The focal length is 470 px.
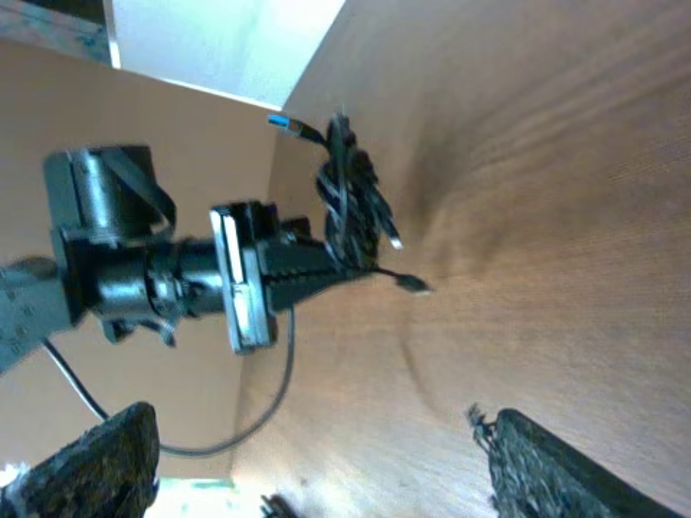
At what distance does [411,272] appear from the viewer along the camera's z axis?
0.388 meters

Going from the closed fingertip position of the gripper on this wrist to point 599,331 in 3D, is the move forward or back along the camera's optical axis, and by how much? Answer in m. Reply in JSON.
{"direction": "forward", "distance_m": 0.124}

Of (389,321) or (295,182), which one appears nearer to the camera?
(389,321)

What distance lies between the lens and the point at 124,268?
0.319 metres

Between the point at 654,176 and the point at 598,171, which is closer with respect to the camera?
the point at 654,176

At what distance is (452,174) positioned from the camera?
354mm

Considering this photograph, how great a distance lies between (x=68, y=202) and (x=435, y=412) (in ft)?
0.959

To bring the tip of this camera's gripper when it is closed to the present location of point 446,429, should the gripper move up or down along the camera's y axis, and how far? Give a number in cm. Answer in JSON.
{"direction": "down", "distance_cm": 7.9}

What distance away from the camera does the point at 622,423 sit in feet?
0.662

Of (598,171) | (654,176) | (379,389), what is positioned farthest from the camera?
(379,389)

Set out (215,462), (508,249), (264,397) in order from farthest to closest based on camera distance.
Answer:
(215,462), (264,397), (508,249)

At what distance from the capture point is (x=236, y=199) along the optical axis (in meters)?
1.020

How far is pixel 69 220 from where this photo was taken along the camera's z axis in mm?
314

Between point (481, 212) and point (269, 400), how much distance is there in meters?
0.535

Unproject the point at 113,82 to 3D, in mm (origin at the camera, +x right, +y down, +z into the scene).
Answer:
(-488, -370, 957)

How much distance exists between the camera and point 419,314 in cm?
36.6

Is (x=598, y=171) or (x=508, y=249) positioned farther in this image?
(x=508, y=249)

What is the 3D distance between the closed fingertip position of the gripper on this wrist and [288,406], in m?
0.571

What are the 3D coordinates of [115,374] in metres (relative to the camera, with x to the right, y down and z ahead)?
(-0.443, 0.223, 0.881)

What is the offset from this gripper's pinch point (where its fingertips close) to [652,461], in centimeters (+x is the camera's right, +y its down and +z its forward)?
(12.5, 4.6, 9.4)

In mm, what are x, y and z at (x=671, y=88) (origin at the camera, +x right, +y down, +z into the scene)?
(141, -74, 205)

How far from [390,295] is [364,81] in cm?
29.5

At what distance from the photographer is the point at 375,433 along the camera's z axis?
40.2cm

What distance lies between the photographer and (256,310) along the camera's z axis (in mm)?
305

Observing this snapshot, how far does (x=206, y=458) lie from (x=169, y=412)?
0.392 ft

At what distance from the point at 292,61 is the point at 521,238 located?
2.491 feet

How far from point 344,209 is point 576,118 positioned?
0.450ft
